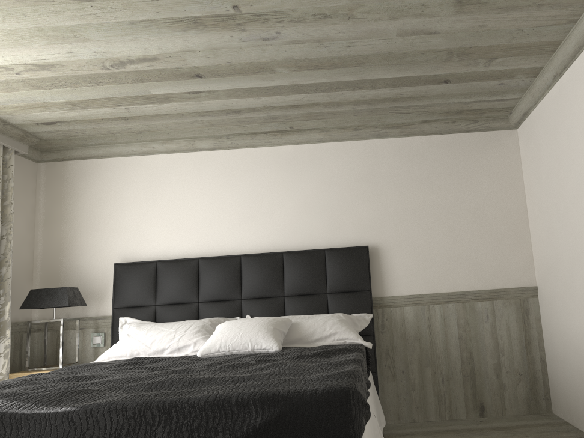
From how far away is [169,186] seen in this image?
539 cm

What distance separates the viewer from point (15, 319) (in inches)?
203

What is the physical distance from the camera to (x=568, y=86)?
363 centimetres

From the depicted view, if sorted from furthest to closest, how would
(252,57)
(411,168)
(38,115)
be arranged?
(411,168), (38,115), (252,57)

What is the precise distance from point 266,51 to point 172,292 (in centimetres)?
253

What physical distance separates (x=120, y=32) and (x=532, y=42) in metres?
2.67

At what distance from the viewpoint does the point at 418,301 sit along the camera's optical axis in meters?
4.84

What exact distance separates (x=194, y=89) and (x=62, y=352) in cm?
253

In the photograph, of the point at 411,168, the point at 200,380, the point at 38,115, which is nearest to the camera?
the point at 200,380

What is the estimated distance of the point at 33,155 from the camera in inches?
215

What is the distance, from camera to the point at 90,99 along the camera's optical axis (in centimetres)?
430

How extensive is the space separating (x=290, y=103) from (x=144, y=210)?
1922 millimetres

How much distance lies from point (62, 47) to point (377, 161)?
2827mm

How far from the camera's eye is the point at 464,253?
4849 millimetres

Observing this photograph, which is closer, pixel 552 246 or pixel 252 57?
pixel 252 57

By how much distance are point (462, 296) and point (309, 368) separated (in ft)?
8.34

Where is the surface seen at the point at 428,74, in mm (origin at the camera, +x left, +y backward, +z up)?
(-1038, -3906, 1110)

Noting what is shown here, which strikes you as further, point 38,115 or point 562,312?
point 38,115

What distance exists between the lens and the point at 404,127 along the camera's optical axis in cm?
502

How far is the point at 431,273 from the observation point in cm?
487

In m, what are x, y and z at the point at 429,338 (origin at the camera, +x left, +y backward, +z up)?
(-1.28, -4.77, -1.11)

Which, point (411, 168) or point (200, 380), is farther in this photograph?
point (411, 168)

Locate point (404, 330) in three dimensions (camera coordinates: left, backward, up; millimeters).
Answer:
(-1048, -4822, -1040)
